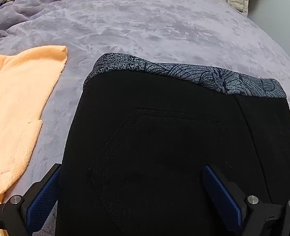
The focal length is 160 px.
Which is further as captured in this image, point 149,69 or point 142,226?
point 149,69

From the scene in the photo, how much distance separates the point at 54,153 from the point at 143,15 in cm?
38.1

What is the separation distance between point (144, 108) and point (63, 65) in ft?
0.560

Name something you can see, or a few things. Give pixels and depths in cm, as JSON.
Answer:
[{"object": "lilac bedspread", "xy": [159, 17], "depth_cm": 36.4}, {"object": "black pants", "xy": [159, 149], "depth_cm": 10.8}]

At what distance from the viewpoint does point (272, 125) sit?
0.141 m

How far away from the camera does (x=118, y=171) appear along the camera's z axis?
94 mm

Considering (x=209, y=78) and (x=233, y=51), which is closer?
(x=209, y=78)

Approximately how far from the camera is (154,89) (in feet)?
0.429

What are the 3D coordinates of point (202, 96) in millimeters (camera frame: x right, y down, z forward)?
(53, -20, 141)

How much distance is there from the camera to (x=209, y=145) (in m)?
0.119

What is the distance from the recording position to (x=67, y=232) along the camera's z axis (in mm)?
70

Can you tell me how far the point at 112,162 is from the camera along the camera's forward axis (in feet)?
0.313

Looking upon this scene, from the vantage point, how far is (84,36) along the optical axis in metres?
0.268

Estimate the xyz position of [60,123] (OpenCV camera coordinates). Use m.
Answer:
(-0.092, 0.006, 0.160)

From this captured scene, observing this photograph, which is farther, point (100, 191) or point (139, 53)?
point (139, 53)

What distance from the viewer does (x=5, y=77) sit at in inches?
7.24

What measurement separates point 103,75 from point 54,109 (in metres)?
0.084

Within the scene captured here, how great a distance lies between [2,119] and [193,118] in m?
0.211
